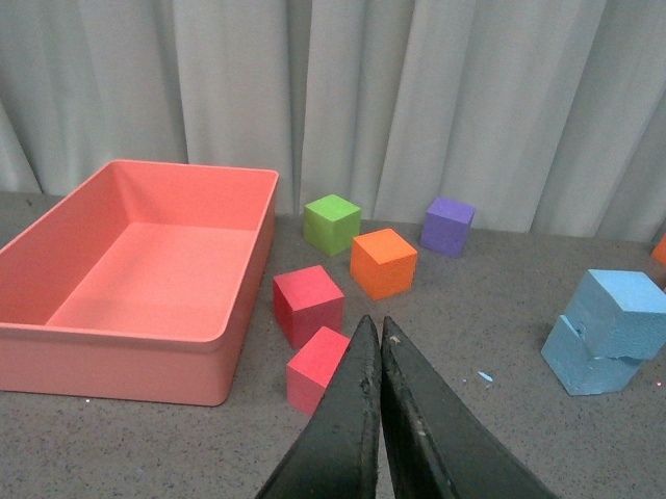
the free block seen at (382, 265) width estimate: 4 inches.
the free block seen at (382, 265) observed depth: 20 inches.
